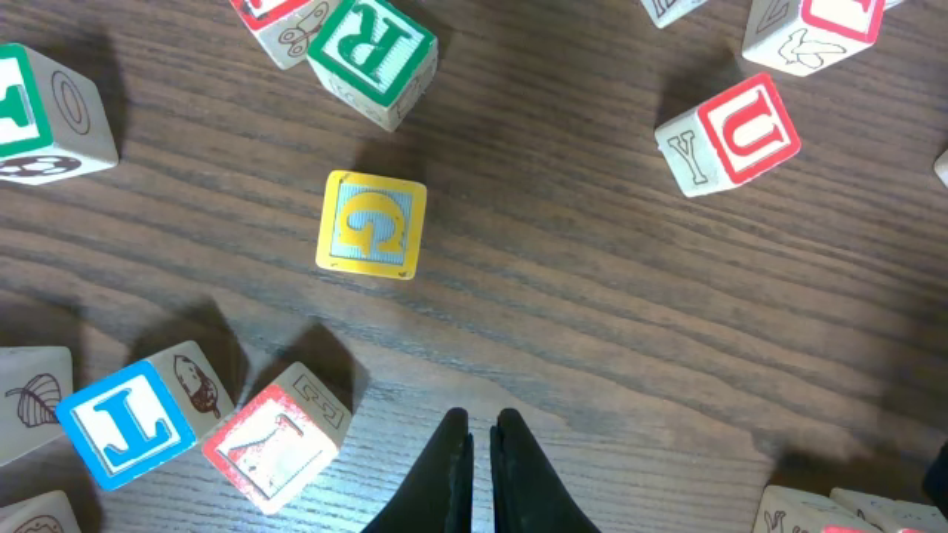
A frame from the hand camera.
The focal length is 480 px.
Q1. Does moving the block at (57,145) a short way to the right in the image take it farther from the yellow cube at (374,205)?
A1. no

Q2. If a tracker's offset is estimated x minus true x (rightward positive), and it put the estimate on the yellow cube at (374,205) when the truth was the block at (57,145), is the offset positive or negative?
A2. positive

